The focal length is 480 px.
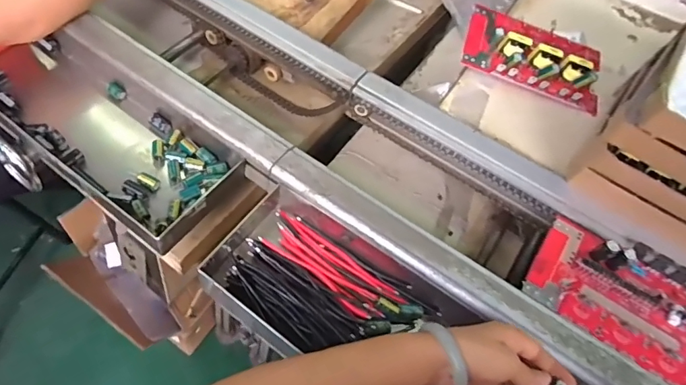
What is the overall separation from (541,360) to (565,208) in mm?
210

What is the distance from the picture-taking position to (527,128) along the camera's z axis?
0.69 metres

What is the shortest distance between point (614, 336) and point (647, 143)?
0.21 m

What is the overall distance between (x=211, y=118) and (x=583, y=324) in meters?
0.48

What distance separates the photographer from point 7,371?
101.0 cm

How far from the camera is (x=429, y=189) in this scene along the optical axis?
2.456 ft

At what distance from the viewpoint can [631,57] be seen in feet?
2.61

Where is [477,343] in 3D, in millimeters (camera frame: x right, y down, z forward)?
(120, 140, 468)

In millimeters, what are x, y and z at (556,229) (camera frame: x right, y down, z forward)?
(251, 45, 622)

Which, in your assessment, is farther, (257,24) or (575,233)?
(257,24)

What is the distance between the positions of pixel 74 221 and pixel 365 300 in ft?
2.32

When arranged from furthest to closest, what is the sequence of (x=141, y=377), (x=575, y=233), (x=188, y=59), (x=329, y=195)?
(x=141, y=377) → (x=188, y=59) → (x=575, y=233) → (x=329, y=195)

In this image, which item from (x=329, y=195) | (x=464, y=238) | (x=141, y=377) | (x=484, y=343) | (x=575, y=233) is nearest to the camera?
(x=484, y=343)

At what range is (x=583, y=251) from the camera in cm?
60.5

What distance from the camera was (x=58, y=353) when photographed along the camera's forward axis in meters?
1.05

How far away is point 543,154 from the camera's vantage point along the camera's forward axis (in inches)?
26.82

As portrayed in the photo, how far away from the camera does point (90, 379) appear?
3.411 ft

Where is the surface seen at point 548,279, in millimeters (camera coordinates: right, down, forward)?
(227, 99, 586)

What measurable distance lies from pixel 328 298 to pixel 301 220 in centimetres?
10.6

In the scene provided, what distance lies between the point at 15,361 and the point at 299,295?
918mm

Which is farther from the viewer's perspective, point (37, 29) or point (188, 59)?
point (188, 59)

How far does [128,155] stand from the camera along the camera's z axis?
3.148 feet

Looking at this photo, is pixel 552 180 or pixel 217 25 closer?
pixel 552 180
